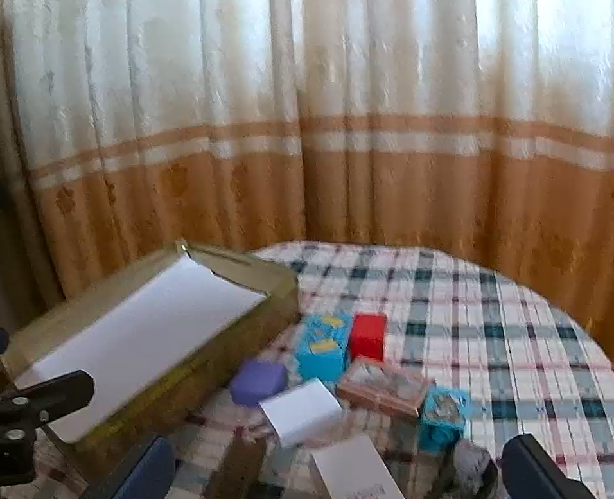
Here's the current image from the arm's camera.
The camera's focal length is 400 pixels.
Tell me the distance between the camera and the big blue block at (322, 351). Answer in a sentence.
I'd estimate 322mm.
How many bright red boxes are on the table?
There is one bright red box on the table.
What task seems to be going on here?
Picking up small tabletop items
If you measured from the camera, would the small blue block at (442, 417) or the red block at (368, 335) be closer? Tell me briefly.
Should be the small blue block.
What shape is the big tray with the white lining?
Rectangular
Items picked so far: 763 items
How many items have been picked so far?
So far, 763 items have been picked.
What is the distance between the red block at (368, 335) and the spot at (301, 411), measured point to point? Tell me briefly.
About 97mm.
